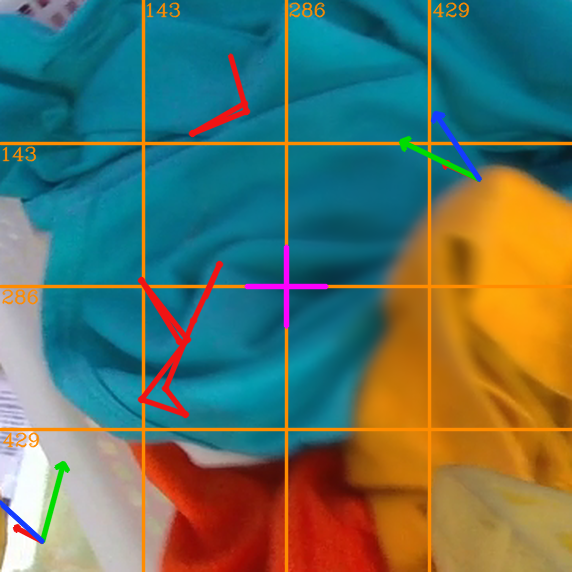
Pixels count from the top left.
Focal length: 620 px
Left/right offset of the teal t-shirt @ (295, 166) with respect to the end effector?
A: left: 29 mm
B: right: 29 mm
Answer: B
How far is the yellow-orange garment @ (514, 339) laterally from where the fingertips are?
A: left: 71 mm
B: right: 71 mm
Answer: B
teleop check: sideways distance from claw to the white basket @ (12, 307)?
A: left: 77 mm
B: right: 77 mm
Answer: A
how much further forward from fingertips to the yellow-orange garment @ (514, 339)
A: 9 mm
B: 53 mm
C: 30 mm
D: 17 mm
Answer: B
